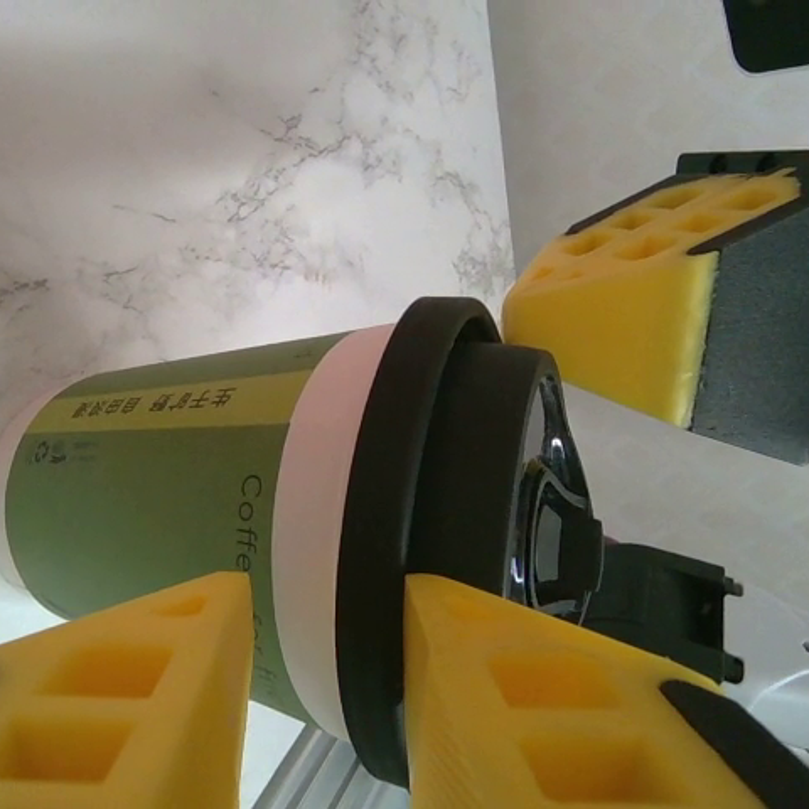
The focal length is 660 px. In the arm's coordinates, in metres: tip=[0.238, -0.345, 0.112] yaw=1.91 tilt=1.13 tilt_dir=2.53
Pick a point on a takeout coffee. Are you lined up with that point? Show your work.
Takeout coffee: pixel (171, 481)
Spot straight below the gripper: (326, 607)
Gap right in the picture ≈ 0.005 m (measured in the arm's xy plane; from this camera angle, the point appears left of the landing spot)
Gap up in the picture ≈ 0.016 m
Picture right, in the arm's axes = (cos(yaw), sin(yaw)) = (cos(1.91), sin(1.91)) = (-0.333, 0.943)
Picture up, in the arm's axes = (-sin(yaw), cos(yaw)) = (-0.943, -0.333)
Move = gap right · picture right + gap up · picture up = 0.005 · (-0.333, 0.943) + 0.016 · (-0.943, -0.333) = (-0.017, -0.001) m
Goal = tip + move = (0.238, -0.345) + (-0.017, -0.001) = (0.221, -0.346) m
Distance to move = √((-0.017)² + (-0.001)²) = 0.017 m
Lined up (within 0.02 m)? 0.017 < 0.02, so yes
